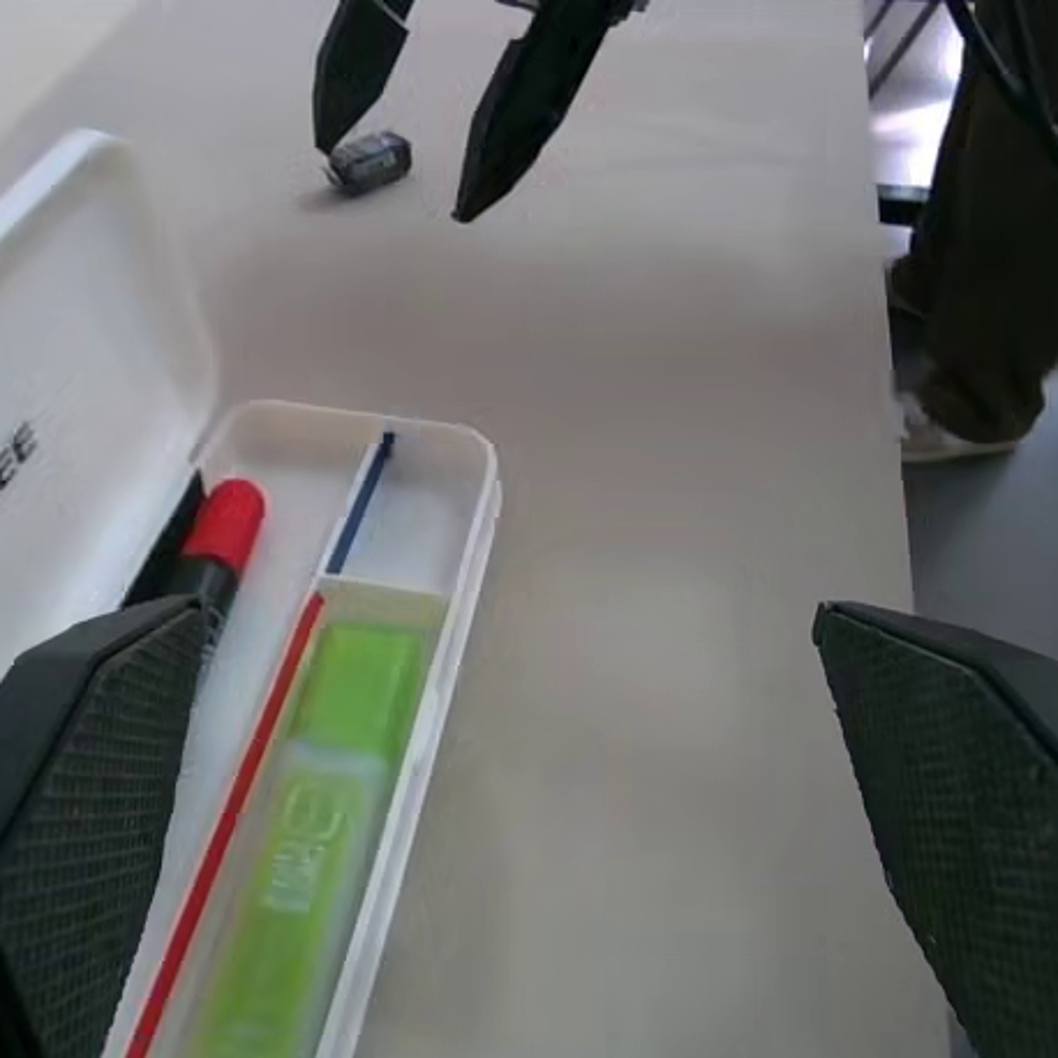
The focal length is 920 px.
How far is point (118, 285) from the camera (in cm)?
23.0
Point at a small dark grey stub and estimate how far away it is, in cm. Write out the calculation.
Location: (373, 162)
Endpoints: (326, 174), (409, 153)
Size in the image = sqrt((409 - 326)**2 + (174 - 153)**2) = 86 px
Physical size ~ 3.7 cm
Depth = focal length * physical size / size in the image = 920 * 3.7 / 86 = 39.6 cm
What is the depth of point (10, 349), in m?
0.20
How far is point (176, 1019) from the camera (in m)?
0.19
